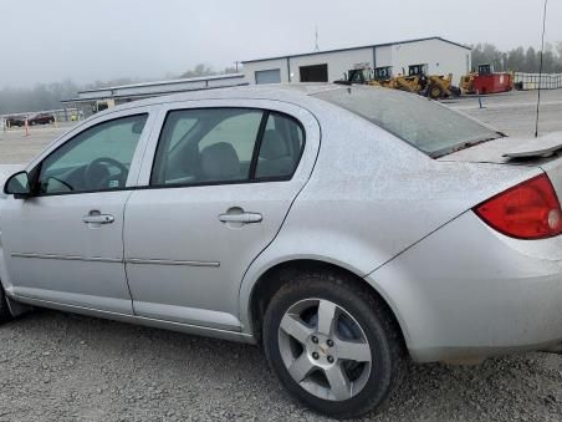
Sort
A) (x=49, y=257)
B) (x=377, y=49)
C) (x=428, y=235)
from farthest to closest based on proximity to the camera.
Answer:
1. (x=377, y=49)
2. (x=49, y=257)
3. (x=428, y=235)

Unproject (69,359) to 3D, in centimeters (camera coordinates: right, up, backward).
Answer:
(-136, -95, -388)

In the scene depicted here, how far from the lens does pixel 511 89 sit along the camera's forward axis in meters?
51.6

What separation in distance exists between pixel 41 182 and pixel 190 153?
1.24 meters

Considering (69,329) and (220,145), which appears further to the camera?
(69,329)

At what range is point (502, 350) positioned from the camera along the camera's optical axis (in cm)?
258

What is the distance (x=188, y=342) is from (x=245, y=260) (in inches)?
49.4

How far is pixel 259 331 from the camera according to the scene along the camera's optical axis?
317 centimetres

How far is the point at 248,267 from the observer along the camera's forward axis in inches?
118

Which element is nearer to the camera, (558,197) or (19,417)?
(558,197)

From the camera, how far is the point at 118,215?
3487 mm

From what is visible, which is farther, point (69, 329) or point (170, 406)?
point (69, 329)

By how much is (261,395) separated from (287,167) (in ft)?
4.05

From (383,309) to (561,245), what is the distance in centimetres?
77

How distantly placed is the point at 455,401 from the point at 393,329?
2.13ft

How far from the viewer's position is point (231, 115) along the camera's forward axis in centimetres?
334

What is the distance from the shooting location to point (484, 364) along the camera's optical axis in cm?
344

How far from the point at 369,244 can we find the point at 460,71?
64.7 meters

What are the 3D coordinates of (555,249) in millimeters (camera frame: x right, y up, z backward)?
(1104, -157, -2531)

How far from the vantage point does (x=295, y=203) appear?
288 centimetres

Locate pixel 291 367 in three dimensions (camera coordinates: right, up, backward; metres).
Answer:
(0.05, -0.77, -3.01)

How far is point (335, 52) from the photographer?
173 ft

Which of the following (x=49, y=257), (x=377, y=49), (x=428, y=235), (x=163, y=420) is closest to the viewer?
(x=428, y=235)
